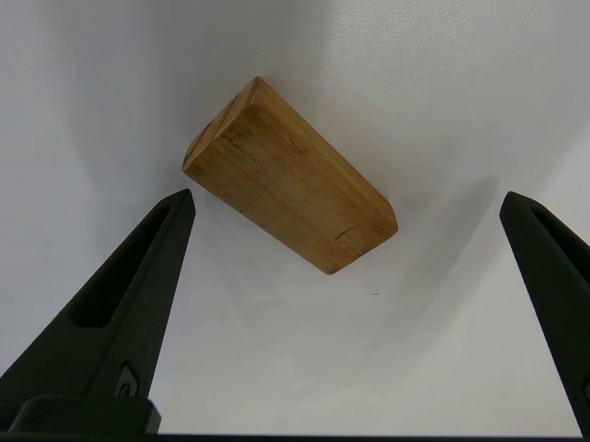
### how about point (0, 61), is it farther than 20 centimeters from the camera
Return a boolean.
False

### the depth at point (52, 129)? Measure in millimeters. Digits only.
145

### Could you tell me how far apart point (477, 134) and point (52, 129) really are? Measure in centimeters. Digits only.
15.6

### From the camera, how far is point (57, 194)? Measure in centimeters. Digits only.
16.2

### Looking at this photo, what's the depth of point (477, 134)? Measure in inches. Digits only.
5.9

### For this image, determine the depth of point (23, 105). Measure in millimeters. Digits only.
139

